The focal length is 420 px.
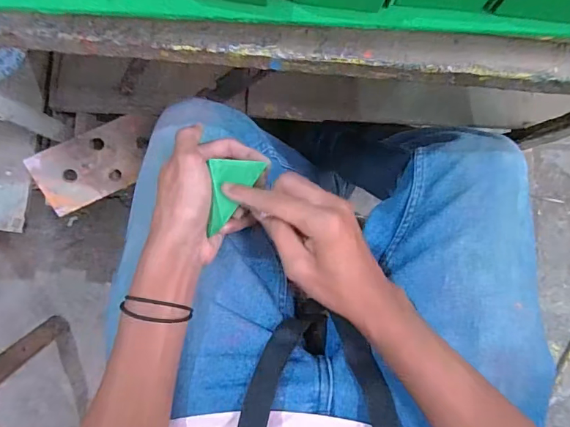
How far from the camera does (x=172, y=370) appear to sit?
1.014 feet

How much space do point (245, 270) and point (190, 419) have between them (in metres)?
0.12

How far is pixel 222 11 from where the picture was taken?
269mm

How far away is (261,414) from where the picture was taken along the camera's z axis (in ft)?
0.99

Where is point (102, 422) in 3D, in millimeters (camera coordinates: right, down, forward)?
(-116, 134, 276)

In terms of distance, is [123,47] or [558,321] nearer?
[123,47]

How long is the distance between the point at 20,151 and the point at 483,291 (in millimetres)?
621

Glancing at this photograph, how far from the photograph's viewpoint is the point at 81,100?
0.60 meters

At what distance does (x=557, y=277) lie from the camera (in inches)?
36.36

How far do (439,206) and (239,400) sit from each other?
25.5cm

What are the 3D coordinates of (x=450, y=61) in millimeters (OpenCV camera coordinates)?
(125, -114, 310)

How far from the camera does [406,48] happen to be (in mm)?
309

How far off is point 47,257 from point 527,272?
0.90m

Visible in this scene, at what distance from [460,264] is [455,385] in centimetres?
11.5

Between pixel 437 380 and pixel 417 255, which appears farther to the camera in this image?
pixel 417 255

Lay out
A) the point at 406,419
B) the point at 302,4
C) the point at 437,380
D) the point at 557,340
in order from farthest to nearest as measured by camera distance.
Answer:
the point at 557,340
the point at 406,419
the point at 437,380
the point at 302,4

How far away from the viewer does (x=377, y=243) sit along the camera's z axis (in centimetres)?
43.2

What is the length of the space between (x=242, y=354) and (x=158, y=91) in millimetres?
399

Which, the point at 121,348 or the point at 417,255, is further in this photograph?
the point at 417,255

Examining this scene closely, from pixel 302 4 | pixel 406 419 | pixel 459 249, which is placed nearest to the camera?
pixel 302 4

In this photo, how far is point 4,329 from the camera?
0.92 metres

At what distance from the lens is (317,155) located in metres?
0.74

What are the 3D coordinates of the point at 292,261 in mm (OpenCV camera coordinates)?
(6, 34, 304)
